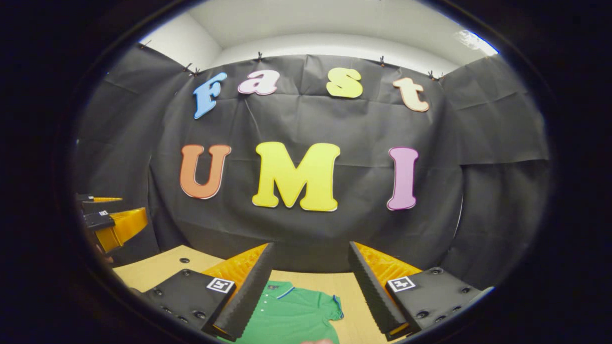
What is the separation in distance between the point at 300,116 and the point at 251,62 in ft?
2.031

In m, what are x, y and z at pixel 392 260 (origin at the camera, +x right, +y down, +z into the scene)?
(0.065, 0.075, 0.090)

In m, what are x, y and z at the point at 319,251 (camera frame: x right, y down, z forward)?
(0.055, 0.371, 0.588)

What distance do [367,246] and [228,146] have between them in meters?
0.792

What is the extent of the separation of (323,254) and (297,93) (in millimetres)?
854

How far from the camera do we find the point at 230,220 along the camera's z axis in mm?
612

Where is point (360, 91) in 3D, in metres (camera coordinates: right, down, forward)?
(0.284, -0.484, 0.711)

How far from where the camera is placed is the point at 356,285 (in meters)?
0.463

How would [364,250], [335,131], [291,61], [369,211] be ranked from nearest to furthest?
[364,250] < [369,211] < [335,131] < [291,61]

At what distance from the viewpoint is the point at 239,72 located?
0.745 meters

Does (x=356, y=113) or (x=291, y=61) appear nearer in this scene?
(x=356, y=113)

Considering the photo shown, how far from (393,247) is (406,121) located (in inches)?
27.02

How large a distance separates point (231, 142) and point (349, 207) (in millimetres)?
598

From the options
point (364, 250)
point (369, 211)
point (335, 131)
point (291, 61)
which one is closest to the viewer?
point (364, 250)

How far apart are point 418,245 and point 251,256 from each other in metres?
0.808

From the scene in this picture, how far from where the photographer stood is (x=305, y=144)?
0.655m

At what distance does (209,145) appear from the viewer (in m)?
0.662

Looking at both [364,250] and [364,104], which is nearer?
[364,250]

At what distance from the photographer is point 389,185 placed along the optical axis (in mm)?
602

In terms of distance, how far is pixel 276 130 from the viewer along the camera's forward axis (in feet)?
2.210

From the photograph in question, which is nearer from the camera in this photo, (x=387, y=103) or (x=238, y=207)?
(x=238, y=207)

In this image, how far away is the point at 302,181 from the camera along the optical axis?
628 mm

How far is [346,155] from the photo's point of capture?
2.095 feet
